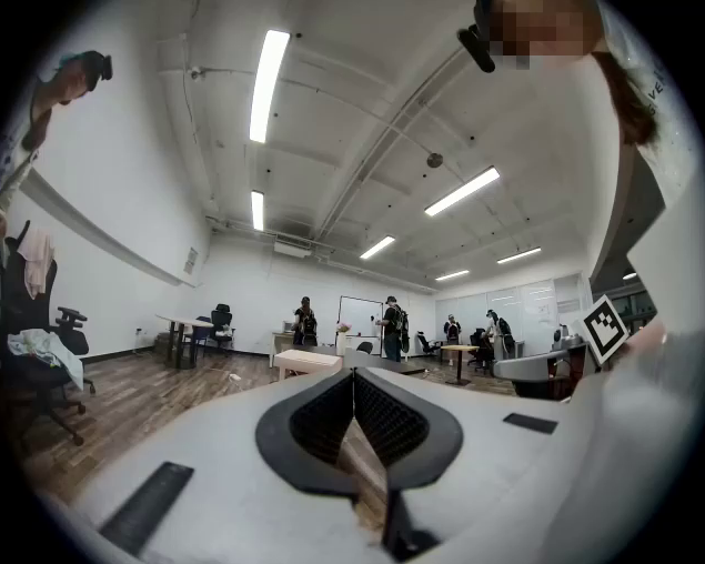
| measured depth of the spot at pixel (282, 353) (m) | 0.873 |
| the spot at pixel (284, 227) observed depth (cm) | 438.8 |
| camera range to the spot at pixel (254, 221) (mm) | 3069 |
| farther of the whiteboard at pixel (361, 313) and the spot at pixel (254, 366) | whiteboard at pixel (361, 313) |
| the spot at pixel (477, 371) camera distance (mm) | 3408 |
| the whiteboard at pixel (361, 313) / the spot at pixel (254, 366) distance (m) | 2.634 |
